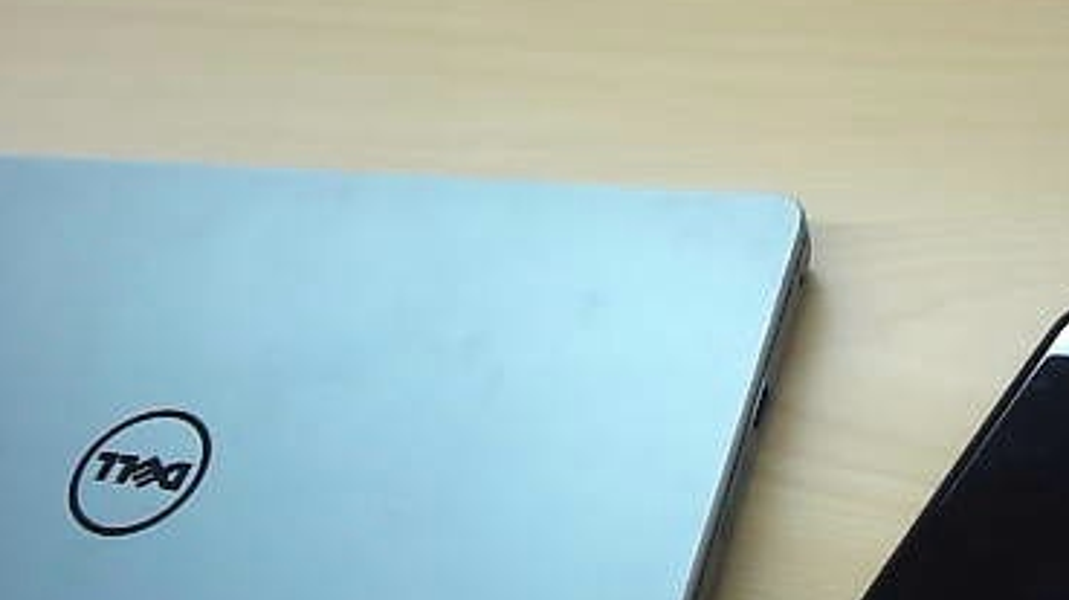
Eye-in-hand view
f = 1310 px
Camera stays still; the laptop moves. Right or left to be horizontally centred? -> Right.
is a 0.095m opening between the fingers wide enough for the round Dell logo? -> Yep.
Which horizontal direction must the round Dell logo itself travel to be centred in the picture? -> Right.
